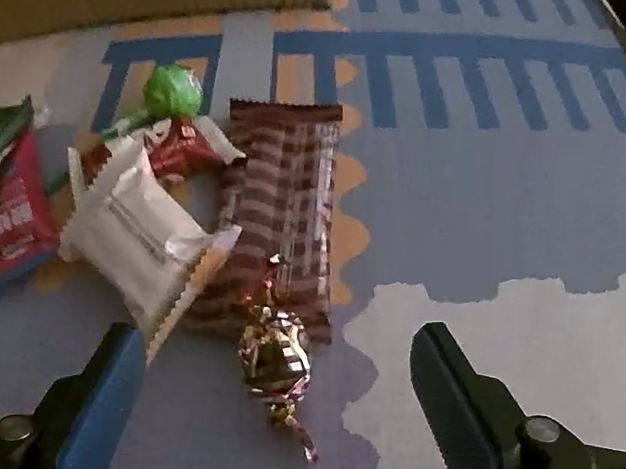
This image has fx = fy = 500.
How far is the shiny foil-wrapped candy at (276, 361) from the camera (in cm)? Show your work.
Physical span ≈ 1.9 cm
Edges: (240, 366), (309, 357)
Span in the image = √((309 - 240)² + (366 - 357)²) = 70 px
Distance = focal length × physical span / span in the image = 500 × 1.9 / 70 = 13.6 cm
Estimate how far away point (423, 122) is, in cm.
19.9
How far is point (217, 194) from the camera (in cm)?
18.4
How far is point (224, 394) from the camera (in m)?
0.146
